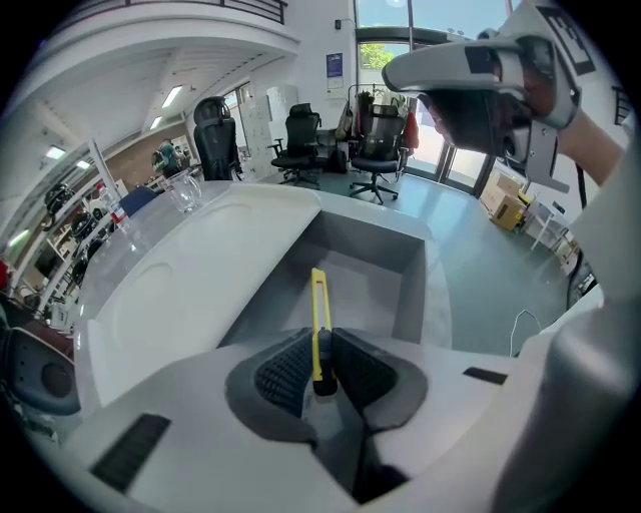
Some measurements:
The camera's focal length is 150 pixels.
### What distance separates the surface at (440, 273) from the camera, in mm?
About 103 mm from the camera.

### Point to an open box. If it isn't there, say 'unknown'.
(410, 282)

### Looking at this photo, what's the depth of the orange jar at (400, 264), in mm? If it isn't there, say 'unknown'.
unknown

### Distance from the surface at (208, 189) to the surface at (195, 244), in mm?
~482 mm

